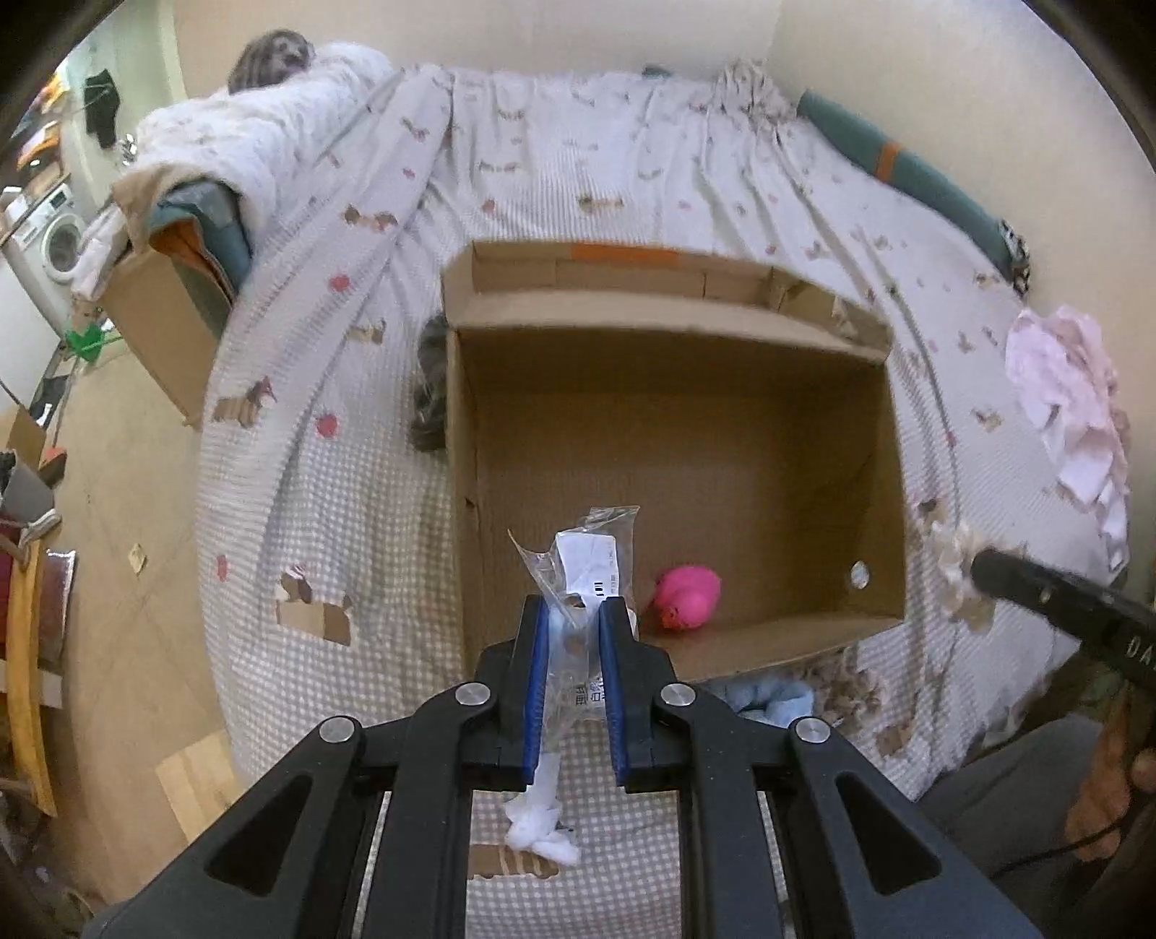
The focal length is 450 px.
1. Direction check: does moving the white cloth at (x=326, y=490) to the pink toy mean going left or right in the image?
right
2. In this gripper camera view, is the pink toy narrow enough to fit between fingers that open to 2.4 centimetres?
no
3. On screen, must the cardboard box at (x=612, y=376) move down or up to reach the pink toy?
down
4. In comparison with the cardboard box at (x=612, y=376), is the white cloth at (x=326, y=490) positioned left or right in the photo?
left
